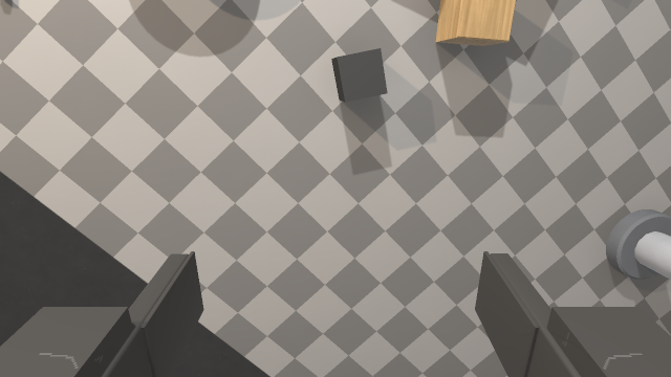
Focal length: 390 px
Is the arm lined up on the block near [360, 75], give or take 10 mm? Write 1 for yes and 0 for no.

0

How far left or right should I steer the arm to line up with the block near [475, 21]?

Right: 124 mm

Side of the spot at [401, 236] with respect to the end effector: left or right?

Right

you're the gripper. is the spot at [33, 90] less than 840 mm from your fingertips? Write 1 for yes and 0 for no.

1

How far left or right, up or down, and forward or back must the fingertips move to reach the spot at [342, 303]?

Right: 5 mm, down: 248 mm and forward: 306 mm

